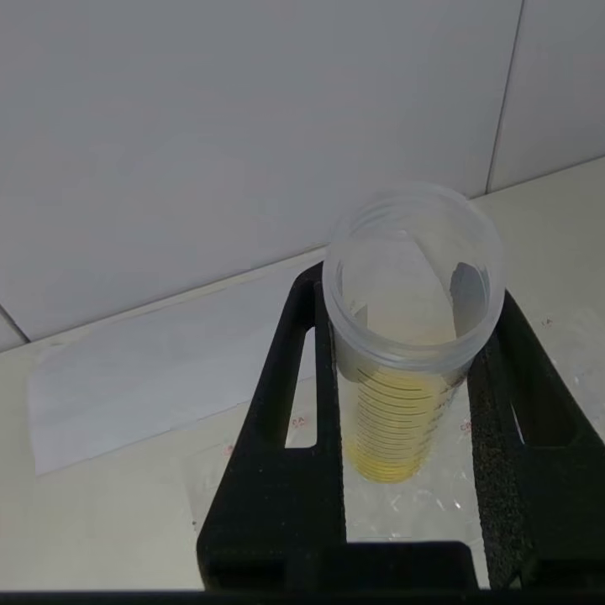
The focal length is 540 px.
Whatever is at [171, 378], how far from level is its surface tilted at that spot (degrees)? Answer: 1°
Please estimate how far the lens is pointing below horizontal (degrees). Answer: 50°
